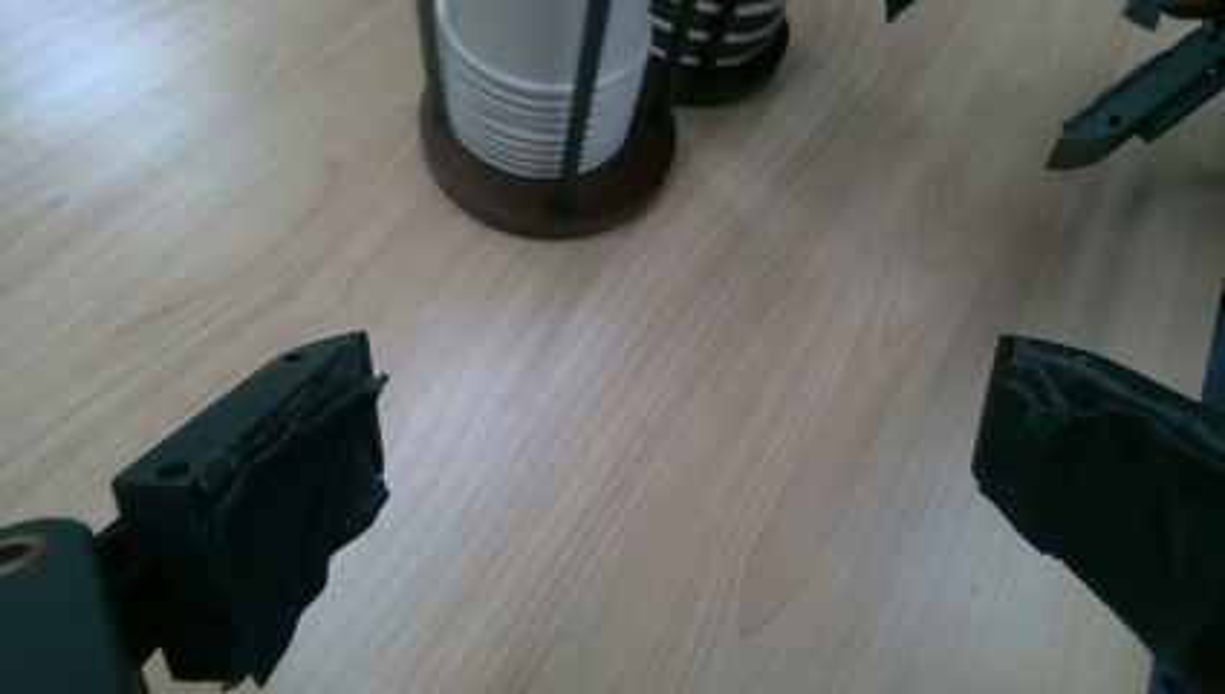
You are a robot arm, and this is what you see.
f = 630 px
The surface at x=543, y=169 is 18 mm above the table.
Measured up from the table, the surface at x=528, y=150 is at 28 mm.
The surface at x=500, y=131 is 34 mm above the table.
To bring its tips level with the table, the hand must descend 110 mm.
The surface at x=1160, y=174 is 0 mm above the table.
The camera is 209 mm above the table.
